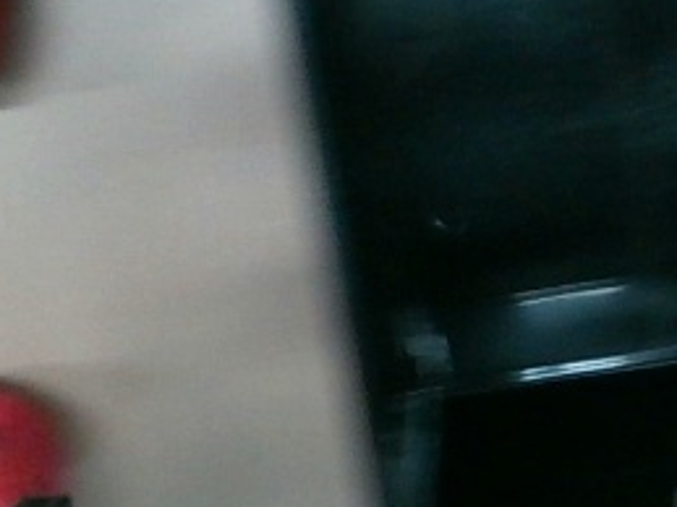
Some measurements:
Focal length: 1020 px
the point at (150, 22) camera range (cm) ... 33.5
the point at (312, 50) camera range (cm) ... 24.4
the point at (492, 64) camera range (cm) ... 33.3
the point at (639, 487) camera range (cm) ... 31.3
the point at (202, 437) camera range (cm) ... 39.0
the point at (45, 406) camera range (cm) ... 38.8
